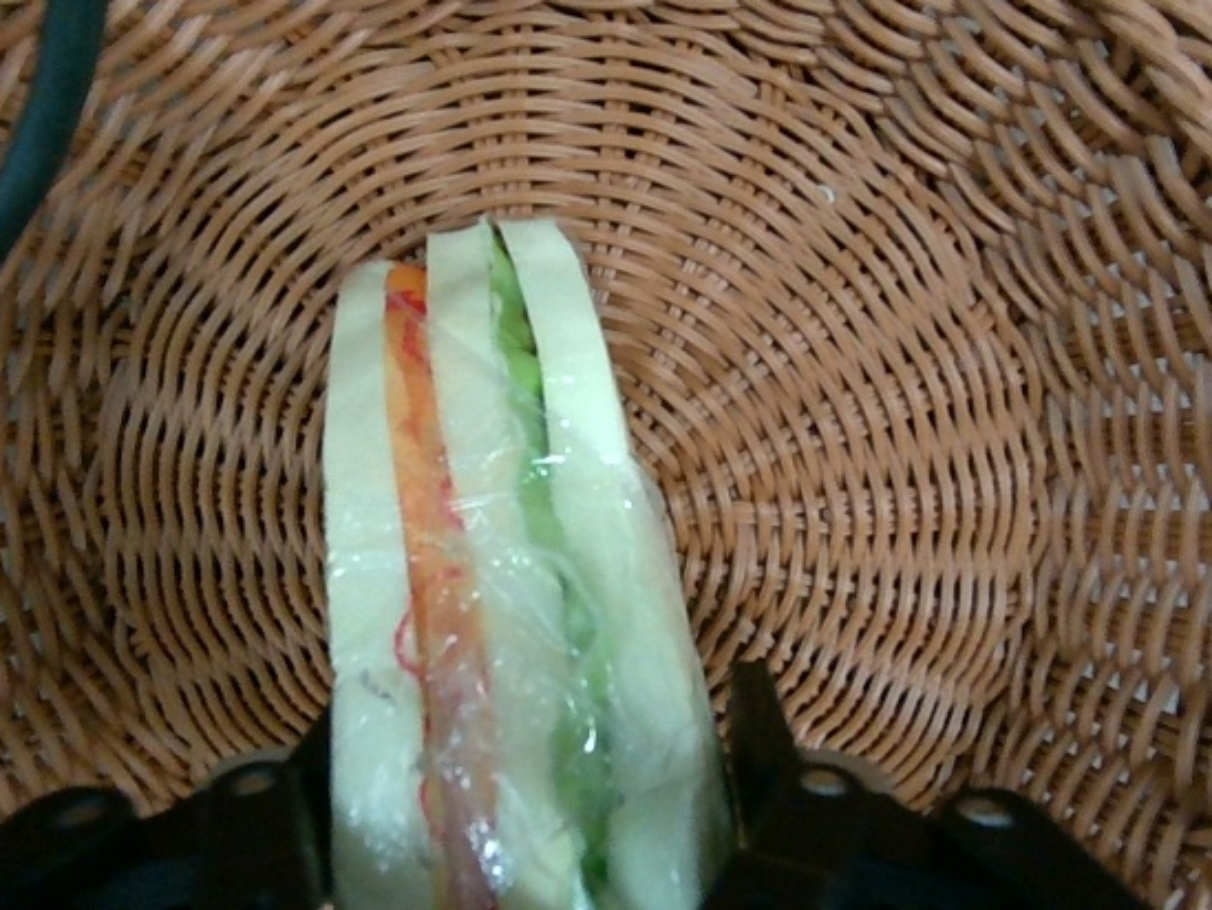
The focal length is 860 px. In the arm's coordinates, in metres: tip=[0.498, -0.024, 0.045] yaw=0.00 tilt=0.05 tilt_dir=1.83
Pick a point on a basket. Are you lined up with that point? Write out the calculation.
Basket: at (934, 414)
Where the gripper would land: (567, 696)
Error right in the image ≈ 0.079 m
Error up in the image ≈ 0.050 m
Image right, in the arm's axes = (cos(yaw), sin(yaw)) = (cos(0.00), sin(0.00)) = (1.000, 0.000)
Image up, in the arm's axes = (-sin(yaw), cos(yaw)) = (0.000, 1.000)
Move = error right × image right + error up × image up = 0.079 × (1.000, 0.000) + 0.050 × (0.000, 1.000) = (0.079, 0.050) m
New position = tip + move = (0.498, -0.024) + (0.079, 0.050) = (0.577, 0.026) m
Distance to move = √(0.079² + 0.050²) = 0.093 m
Lined up (within 0.02 m)? 0.093 ≥ 0.02, so no
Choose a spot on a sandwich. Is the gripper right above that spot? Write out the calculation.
Sandwich: at (497, 612)
Where the gripper would land: (567, 696)
Error right in the image ≈ -0.006 m
Error up in the image ≈ 0.030 m
Image right, in the arm's axes = (cos(yaw), sin(yaw)) = (cos(0.00), sin(0.00)) = (1.000, 0.000)
Image up, in the arm's axes = (-sin(yaw), cos(yaw)) = (0.000, 1.000)
Move = error right × image right + error up × image up = -0.006 × (1.000, 0.000) + 0.030 × (0.000, 1.000) = (-0.006, 0.030) m
New position = tip + move = (0.498, -0.024) + (-0.006, 0.030) = (0.492, 0.006) m
Distance to move = √((-0.006)² + 0.030²) = 0.031 m
Lined up (within 0.02 m)? 0.031 ≥ 0.02, so no
